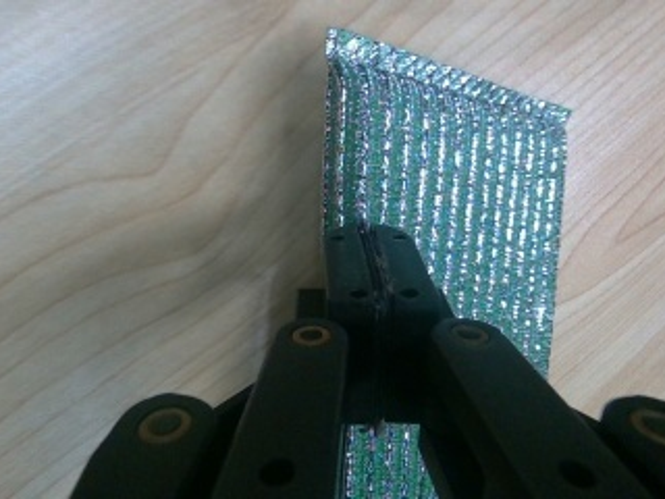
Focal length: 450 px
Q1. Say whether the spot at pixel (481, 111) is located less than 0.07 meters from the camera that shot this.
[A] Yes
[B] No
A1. [B] No

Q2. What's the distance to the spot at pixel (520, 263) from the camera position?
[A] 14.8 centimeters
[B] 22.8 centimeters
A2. [A] 14.8 centimeters

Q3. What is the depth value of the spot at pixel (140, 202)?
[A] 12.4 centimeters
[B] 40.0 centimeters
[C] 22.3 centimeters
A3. [A] 12.4 centimeters

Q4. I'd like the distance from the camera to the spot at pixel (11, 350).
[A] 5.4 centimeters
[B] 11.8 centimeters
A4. [B] 11.8 centimeters

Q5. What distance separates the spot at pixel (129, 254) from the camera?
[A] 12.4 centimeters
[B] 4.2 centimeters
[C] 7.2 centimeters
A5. [A] 12.4 centimeters

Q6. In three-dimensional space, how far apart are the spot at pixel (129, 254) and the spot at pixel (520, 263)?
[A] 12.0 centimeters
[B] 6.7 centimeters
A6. [A] 12.0 centimeters

